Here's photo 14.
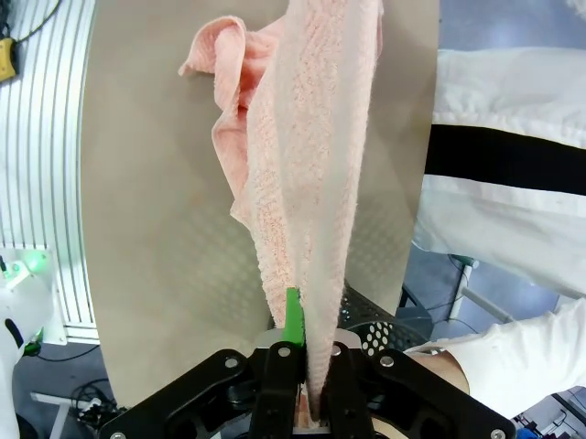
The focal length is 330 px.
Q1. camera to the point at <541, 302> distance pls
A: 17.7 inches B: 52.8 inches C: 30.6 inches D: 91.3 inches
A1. D

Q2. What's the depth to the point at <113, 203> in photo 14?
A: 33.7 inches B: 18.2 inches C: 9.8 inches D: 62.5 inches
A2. B

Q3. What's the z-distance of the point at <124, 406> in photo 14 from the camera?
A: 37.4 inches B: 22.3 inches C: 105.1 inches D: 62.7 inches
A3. B

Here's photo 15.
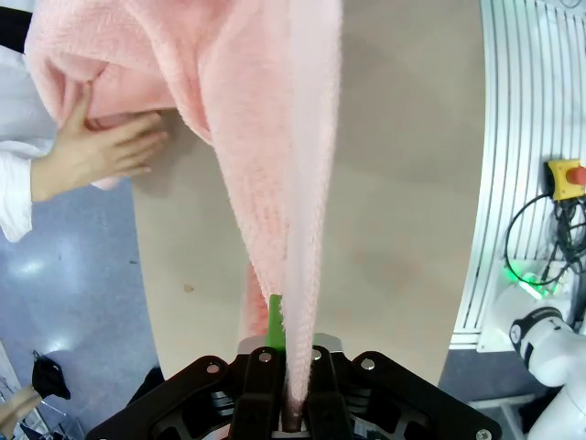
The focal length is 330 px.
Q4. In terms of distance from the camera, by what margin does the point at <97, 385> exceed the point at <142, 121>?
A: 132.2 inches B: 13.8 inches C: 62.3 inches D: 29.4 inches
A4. C

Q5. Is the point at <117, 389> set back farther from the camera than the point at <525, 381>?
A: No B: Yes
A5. B

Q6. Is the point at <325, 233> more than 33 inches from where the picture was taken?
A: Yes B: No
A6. B

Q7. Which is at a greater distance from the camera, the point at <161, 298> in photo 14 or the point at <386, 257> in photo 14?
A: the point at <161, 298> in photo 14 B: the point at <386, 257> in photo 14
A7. B

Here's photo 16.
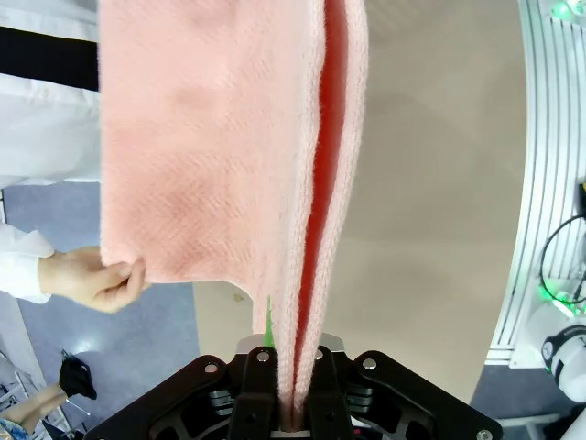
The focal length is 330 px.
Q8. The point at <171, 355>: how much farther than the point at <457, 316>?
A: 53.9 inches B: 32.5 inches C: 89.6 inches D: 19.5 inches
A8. A

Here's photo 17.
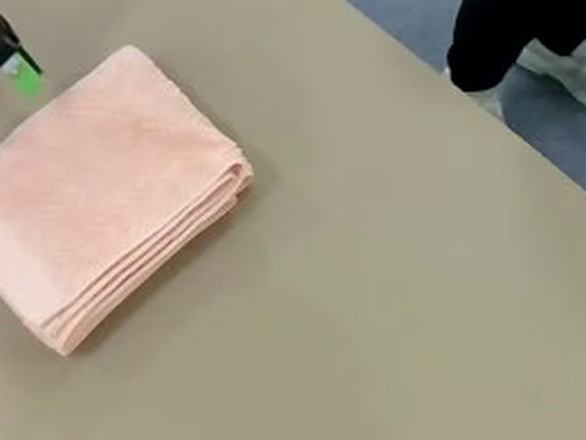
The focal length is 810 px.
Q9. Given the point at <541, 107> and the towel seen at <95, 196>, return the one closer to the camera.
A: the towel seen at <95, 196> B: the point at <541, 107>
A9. A

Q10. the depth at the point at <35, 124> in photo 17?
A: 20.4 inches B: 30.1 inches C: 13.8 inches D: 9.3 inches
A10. B

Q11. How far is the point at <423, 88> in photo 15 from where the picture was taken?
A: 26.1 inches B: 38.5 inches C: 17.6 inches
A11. C

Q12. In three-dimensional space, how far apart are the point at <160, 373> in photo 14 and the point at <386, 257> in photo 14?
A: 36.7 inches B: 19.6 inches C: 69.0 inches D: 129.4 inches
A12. B

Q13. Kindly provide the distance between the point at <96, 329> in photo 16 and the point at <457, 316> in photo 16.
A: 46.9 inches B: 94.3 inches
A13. B

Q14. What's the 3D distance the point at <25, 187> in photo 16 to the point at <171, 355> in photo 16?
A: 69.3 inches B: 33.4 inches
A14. A

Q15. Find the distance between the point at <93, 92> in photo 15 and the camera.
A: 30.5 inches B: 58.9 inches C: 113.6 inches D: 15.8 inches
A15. D

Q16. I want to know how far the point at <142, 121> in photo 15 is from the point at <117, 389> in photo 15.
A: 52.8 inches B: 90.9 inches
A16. B

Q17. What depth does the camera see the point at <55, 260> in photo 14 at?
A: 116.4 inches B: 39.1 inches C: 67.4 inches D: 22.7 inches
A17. D

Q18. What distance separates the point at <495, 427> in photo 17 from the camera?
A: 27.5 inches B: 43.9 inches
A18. A

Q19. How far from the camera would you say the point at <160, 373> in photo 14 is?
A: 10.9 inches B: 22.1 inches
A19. B

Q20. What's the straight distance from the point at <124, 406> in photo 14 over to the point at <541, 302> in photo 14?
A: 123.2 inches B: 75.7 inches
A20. A

